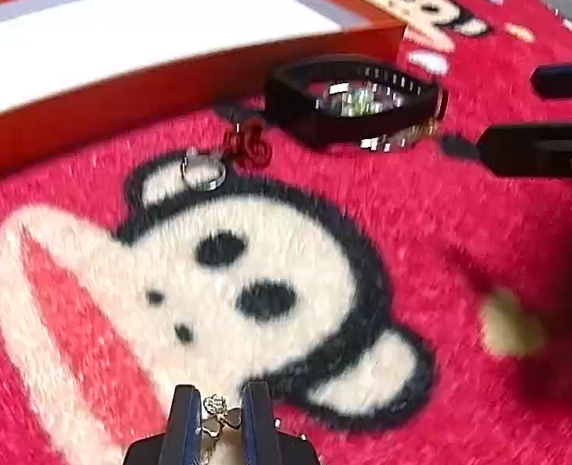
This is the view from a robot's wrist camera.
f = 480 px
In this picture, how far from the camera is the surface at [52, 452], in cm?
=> 11
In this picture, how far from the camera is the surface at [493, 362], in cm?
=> 16
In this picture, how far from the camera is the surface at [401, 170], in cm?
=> 22
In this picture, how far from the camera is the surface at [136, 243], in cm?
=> 17
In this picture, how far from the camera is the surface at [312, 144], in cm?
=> 22
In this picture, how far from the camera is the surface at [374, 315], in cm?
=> 16
